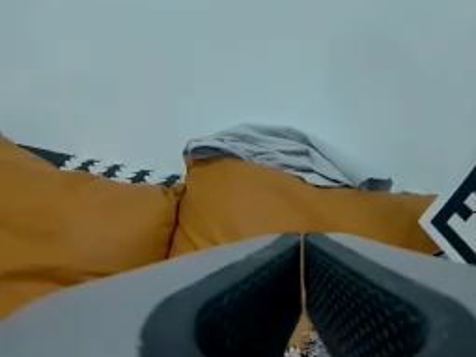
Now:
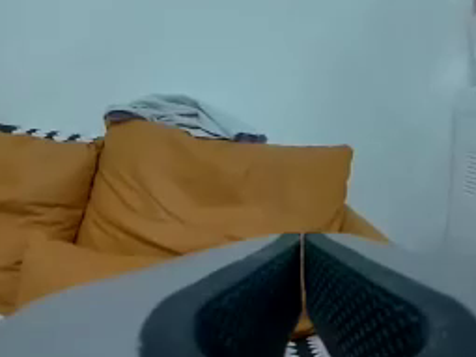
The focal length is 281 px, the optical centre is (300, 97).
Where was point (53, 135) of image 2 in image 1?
[115, 170]
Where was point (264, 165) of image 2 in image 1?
[400, 222]
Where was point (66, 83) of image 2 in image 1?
[136, 108]
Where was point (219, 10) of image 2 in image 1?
[321, 26]
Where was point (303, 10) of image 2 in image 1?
[418, 26]
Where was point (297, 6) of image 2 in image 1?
[411, 22]
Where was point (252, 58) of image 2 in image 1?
[363, 84]
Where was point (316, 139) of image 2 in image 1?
[439, 182]
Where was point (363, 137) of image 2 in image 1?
out of view
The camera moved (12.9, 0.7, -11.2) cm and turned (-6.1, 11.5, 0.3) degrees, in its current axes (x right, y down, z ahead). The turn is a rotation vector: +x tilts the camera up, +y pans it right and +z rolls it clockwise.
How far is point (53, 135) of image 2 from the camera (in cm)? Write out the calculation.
In image 1: (115, 170)
Lens distortion: too large to triangulate
Estimated depth ~ 55.8 cm
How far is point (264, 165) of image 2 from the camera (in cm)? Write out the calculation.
In image 1: (400, 222)
Lens distortion: too large to triangulate
Estimated depth ~ 50.5 cm
